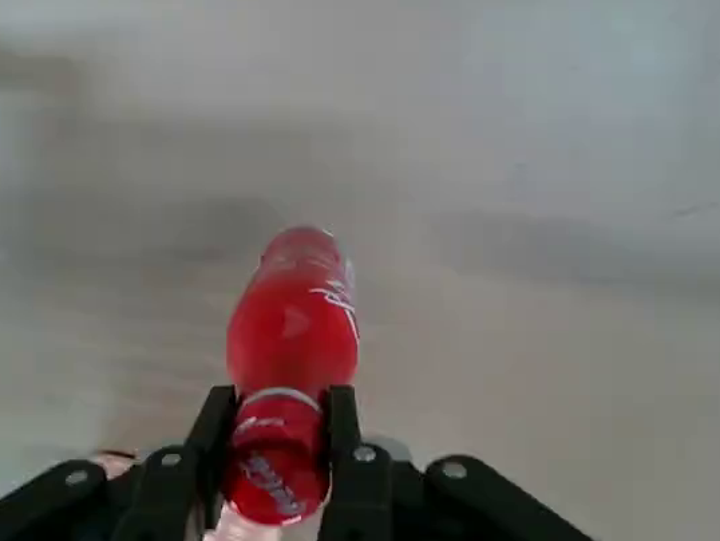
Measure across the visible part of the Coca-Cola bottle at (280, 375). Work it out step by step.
Physical size: about 4.1 cm
Edges: (229, 375), (353, 376)
Size in pixels = sqrt((353 - 229)^2 + (376 - 375)^2) = 124 px
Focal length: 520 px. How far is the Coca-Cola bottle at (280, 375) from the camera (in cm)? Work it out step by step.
Depth = focal length * physical size / size in pixels = 520 * 4.1 / 124 = 17.2 cm
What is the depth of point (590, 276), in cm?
43.3
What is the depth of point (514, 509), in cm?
8.9
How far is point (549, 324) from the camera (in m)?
0.451
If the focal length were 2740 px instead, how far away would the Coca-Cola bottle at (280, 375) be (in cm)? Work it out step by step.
Depth = focal length * physical size / size in pixels = 2740 * 4.1 / 124 = 90.6 cm
